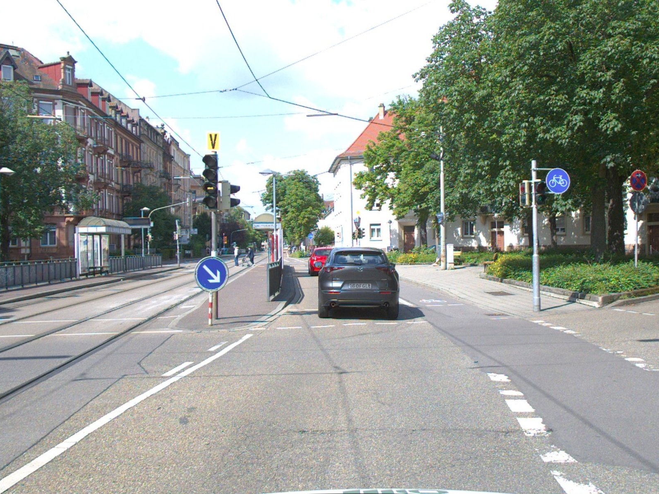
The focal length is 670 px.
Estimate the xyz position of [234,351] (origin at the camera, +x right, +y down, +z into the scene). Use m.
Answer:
(-1.42, 1.50, 10.07)

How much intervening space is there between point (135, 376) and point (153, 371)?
438 mm

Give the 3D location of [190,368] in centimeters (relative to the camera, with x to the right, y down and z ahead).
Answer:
(-178, 148, 864)

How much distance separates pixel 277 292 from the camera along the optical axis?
2048cm

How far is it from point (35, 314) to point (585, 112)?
18178 mm

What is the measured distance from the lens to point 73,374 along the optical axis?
8.31 m

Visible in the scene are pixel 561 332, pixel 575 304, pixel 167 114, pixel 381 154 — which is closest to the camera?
pixel 561 332

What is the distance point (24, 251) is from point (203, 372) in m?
56.6

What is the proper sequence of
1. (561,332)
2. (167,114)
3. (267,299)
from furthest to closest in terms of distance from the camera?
(267,299)
(167,114)
(561,332)

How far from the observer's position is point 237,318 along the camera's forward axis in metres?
14.2

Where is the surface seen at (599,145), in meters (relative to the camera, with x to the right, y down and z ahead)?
(7.95, -2.85, 19.22)

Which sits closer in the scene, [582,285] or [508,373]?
[508,373]

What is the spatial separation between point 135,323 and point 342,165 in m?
56.7

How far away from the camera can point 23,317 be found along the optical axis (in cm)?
1607

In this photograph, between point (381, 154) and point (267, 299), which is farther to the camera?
point (381, 154)

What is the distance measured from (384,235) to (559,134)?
49.4 metres

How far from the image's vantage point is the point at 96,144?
73441 millimetres

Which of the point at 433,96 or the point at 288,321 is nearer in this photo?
the point at 288,321

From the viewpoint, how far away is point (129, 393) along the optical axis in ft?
23.3

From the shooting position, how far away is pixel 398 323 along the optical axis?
13.6 metres

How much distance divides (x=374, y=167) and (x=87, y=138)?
93.6 feet

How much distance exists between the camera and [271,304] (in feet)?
57.3

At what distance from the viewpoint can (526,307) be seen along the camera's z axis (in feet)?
54.3
